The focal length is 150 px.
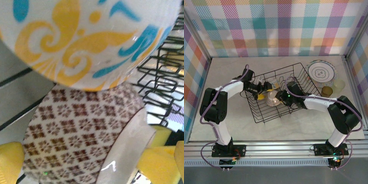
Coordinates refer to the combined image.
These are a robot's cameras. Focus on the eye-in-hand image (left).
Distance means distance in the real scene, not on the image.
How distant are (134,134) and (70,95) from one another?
0.148 ft

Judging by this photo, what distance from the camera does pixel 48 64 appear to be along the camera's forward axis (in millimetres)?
65

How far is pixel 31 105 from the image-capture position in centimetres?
13.4

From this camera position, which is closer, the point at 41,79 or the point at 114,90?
the point at 114,90

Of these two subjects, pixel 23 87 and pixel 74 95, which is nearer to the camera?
pixel 74 95

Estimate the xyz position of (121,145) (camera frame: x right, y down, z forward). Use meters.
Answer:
(0.017, 0.030, 0.085)

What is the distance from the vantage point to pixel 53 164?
0.09m

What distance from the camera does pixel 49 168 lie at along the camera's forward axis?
0.09 meters

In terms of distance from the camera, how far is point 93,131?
0.273ft

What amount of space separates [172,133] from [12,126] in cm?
17.7

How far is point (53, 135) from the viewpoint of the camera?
86 millimetres

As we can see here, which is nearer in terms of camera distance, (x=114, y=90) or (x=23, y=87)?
(x=114, y=90)

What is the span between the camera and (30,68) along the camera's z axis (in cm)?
12.3

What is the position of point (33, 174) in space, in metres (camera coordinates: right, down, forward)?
(-0.036, 0.051, 0.093)

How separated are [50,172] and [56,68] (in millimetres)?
62

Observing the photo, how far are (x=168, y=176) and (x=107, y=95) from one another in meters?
0.09

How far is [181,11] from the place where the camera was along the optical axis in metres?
0.32

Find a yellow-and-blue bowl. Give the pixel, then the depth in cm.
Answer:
(84, 38), 5.7 cm
